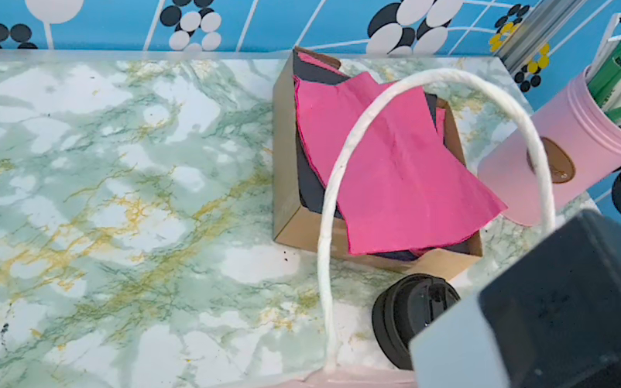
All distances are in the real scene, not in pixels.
A straight line from pixel x=261, y=7 to pixel x=62, y=341 would be 42.9 cm long.
By my estimate, pixel x=432, y=132 is 64.1 cm from the camera.
Between pixel x=377, y=193 and pixel x=261, y=7, the one lying at greater depth is pixel x=261, y=7.
Pixel x=602, y=134 is farther from the camera than pixel x=62, y=341 by 23.6 cm.
Measured in 3D, the distance from pixel x=602, y=134 to pixel x=432, y=132 is 16.5 cm.
The depth at pixel x=304, y=208 is 47.1 cm.
